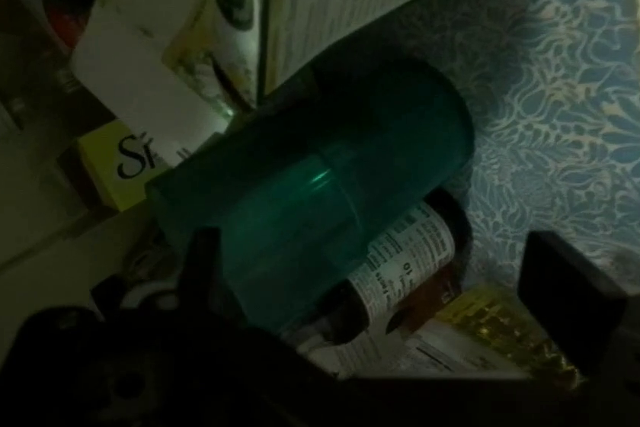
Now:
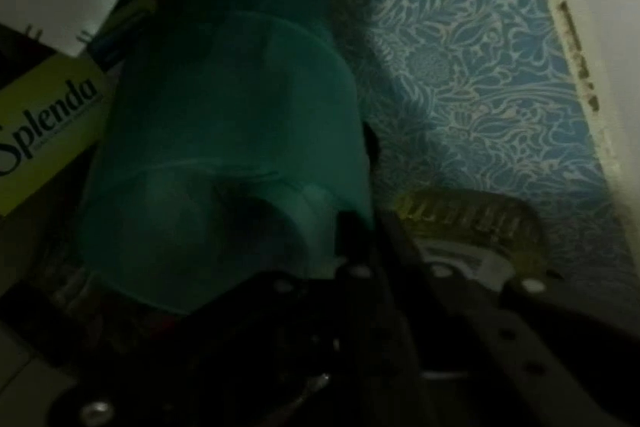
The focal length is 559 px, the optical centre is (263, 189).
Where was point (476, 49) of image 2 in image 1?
[581, 193]
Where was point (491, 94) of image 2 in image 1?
[588, 237]
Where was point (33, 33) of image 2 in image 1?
[146, 139]
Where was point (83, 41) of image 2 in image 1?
[182, 156]
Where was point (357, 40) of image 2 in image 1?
[469, 141]
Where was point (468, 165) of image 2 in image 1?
hidden
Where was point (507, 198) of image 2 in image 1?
hidden
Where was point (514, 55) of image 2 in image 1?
[618, 214]
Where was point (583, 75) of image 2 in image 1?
out of view
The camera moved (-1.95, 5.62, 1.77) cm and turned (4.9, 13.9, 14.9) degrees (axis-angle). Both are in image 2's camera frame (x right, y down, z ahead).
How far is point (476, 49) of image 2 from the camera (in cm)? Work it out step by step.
Match in image 1: (581, 193)
Lens distortion: small
Without the rotation = (581, 193) rotated by (-4.9, -13.9, -14.9) degrees = (419, 180)
Disparity in y = 180 − 49 = 131 px
Pixels from centre = 180 − 189 = -9 px
Depth = (focal length × move down − pixels from centre × move ahead) ÷ disparity = (559 × 5.62 − (-9) × 1.77) ÷ 131 = (3141.58 − (-15.93)) ÷ 131 = 3157.51 ÷ 131 = 24.1 cm
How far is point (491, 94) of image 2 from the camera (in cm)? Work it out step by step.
Match in image 1: (588, 237)
Lens distortion: small
Without the rotation = (588, 237) rotated by (-4.9, -13.9, -14.9) degrees = (435, 217)
Disparity in y = 217 − 94 = 123 px
Pixels from centre = 217 − 189 = 28 px
Depth = (focal length × move down − pixels from centre × move ahead) ÷ disparity = (559 × 5.62 − 28 × 1.77) ÷ 123 = (3141.58 − 49.56) ÷ 123 = 3092.02 ÷ 123 = 25.1 cm
